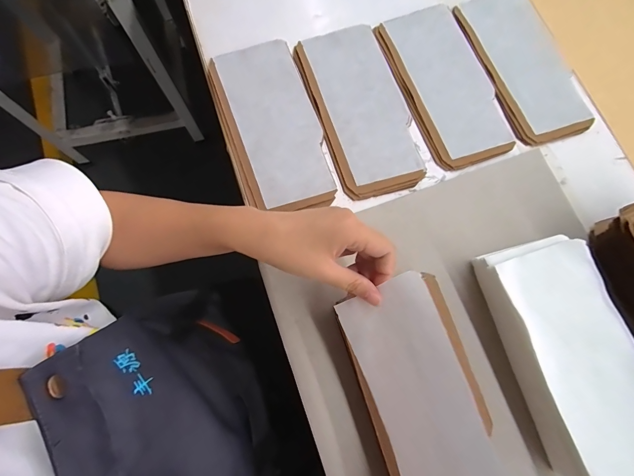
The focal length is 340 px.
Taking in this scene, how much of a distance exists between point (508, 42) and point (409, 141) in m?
0.208

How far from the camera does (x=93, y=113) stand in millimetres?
1205

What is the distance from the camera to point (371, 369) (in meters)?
0.294

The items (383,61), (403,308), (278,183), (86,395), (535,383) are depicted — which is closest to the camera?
(86,395)

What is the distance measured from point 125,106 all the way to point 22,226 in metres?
1.067

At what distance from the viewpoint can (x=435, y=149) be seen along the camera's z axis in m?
0.412

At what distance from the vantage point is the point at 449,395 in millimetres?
250

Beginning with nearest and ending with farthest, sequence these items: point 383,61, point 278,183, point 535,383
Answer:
point 535,383
point 278,183
point 383,61

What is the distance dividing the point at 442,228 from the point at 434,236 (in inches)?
0.52

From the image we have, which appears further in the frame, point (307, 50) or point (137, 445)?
point (307, 50)

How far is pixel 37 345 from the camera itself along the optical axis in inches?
8.60

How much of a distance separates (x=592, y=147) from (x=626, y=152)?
0.045 metres

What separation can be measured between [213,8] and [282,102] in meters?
0.176

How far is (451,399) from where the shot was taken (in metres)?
0.249

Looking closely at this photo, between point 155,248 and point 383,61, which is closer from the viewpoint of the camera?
point 155,248

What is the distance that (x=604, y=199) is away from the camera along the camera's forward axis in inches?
15.65

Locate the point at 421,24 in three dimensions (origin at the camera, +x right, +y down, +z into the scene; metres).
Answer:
(0.139, -0.284, 0.452)

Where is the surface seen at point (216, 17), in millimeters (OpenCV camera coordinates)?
(-135, -295, 455)

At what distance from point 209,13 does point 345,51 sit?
19.0 centimetres

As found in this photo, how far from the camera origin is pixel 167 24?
1118 mm

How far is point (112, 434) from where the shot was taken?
0.234 metres

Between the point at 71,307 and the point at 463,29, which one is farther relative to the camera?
the point at 463,29

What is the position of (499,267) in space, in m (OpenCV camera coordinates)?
(0.176, 0.029, 0.328)
